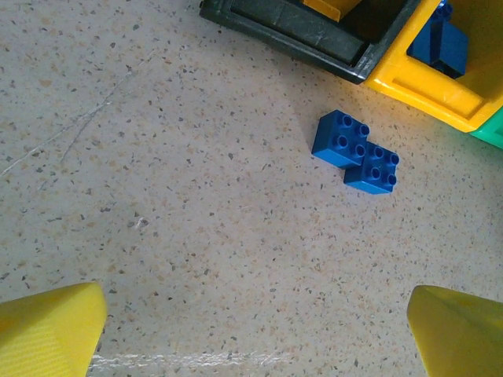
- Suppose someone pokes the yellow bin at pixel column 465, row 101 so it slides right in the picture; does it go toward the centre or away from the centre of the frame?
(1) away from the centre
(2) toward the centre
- (1)
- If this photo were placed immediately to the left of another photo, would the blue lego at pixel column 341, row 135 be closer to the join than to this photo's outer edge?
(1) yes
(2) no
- (1)
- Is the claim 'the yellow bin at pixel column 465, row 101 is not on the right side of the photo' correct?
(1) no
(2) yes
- (1)
